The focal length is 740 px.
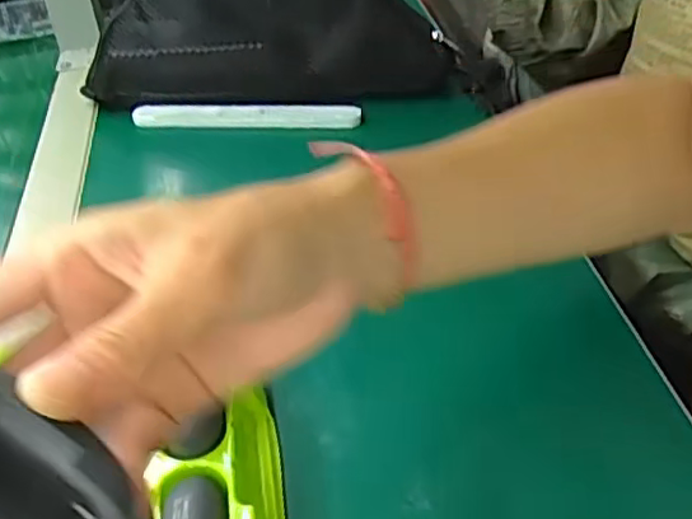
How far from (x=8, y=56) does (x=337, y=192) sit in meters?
0.602

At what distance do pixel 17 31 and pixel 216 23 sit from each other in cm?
27.9

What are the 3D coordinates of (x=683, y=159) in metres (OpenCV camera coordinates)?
(0.148, -0.044, 0.333)

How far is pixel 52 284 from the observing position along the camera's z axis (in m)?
0.219

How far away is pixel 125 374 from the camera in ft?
0.645

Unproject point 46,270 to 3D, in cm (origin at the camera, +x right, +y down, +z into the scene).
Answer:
(-8.8, 0.3, 21.6)

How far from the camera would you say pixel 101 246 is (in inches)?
8.73

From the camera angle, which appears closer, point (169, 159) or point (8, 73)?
point (169, 159)

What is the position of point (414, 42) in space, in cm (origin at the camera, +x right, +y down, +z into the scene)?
(5.0, -16.2, 55.9)

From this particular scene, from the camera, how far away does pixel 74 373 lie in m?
0.187

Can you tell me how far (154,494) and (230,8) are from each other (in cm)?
38.2

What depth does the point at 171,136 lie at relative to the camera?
56.9cm

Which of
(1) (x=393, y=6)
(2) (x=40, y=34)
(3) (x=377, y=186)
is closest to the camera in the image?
(3) (x=377, y=186)

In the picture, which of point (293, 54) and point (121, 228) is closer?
point (121, 228)

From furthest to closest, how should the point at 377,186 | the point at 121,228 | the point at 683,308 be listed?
the point at 683,308
the point at 377,186
the point at 121,228

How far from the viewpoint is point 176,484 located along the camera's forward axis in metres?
0.292

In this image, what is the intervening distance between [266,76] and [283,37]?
3.1 cm

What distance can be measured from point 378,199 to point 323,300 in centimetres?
4.3

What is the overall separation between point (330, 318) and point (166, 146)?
0.362m

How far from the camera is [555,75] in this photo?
4.689ft

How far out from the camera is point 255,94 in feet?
1.883

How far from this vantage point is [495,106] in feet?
1.861
